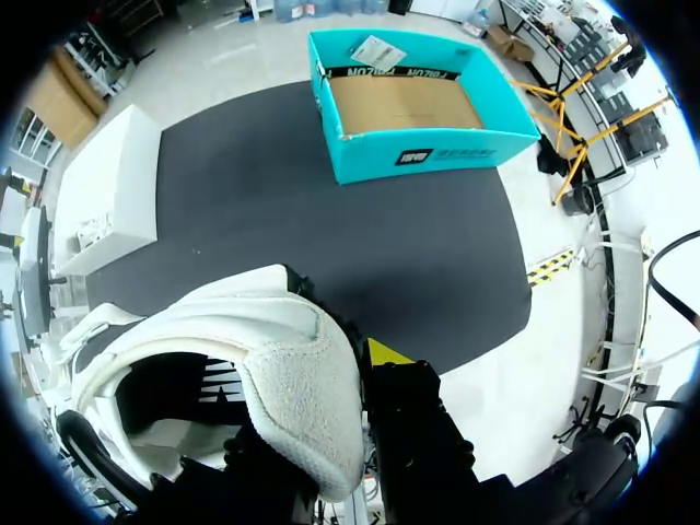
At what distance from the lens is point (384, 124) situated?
16.60 inches

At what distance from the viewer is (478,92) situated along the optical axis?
0.404 meters

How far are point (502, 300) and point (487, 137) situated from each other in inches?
13.33

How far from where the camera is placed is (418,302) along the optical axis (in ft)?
1.339

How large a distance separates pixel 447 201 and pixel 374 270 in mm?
206

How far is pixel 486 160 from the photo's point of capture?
39.6 centimetres

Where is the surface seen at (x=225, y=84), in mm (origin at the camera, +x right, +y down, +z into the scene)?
(-947, -1309, 1182)

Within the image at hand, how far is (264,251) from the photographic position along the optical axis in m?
0.390

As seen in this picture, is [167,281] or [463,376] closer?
[167,281]

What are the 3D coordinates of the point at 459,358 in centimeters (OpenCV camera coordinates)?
(22.3, 20.6, 40.9)

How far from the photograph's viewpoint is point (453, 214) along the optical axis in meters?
0.427

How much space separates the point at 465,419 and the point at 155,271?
181.2 centimetres

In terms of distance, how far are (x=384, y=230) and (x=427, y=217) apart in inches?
3.55

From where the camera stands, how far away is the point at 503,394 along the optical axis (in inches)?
47.61

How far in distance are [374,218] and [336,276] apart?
124mm

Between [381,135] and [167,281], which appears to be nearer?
[381,135]

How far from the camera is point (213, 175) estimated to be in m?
0.390

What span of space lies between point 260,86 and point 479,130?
5.238 feet

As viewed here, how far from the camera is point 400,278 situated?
1.339 ft

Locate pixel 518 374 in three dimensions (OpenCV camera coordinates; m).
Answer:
(1.250, 0.869, 1.229)

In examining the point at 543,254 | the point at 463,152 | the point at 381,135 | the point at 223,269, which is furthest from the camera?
the point at 543,254

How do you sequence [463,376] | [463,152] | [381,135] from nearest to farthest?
[381,135], [463,152], [463,376]
